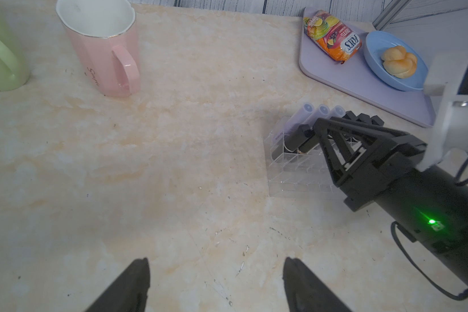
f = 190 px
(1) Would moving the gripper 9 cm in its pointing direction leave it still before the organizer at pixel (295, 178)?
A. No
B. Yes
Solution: B. Yes
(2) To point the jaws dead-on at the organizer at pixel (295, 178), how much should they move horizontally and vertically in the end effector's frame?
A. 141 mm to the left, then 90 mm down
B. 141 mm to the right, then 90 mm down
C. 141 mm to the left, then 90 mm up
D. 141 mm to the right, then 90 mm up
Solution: B. 141 mm to the right, then 90 mm down
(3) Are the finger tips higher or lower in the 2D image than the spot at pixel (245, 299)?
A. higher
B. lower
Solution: A. higher
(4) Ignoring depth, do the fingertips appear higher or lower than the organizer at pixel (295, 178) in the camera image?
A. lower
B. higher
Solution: A. lower
